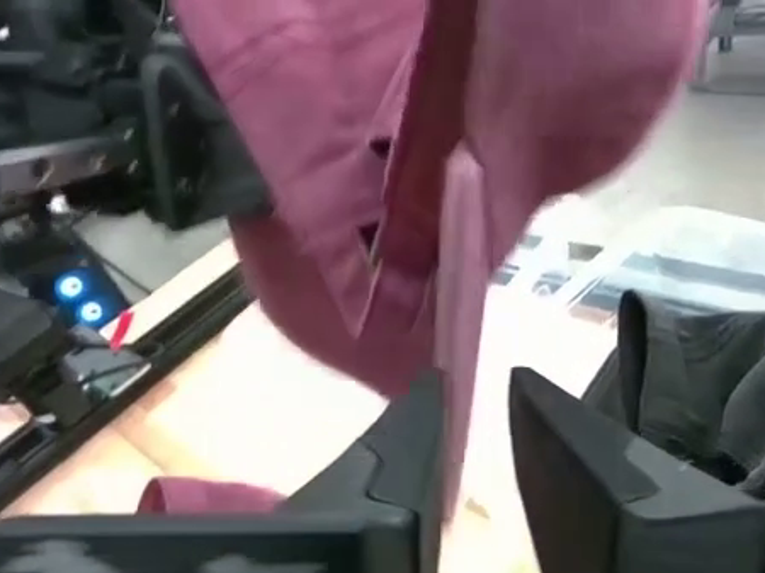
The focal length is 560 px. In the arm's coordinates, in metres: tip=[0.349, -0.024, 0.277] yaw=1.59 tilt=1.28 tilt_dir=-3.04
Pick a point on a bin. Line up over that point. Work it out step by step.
Bin: at (726, 262)
Where the gripper would land: below the picture
Offset right in the picture ≈ 0.145 m
Offset up in the picture ≈ 0.236 m
Picture right, in the arm's axes = (cos(yaw), sin(yaw)) = (cos(1.59), sin(1.59)) = (-0.019, 1.000)
Picture up, in the arm's axes = (-sin(yaw), cos(yaw)) = (-1.000, -0.019)
Move = offset right · picture right + offset up · picture up = 0.145 · (-0.019, 1.000) + 0.236 · (-1.000, -0.019) = (-0.239, 0.141) m
Target = tip + move = (0.349, -0.024) + (-0.239, 0.141) = (0.110, 0.117) m
Distance to move = √((-0.239)² + 0.141²) = 0.277 m
Lined up before moving (within 0.02 m)? 0.277 ≥ 0.02, so no
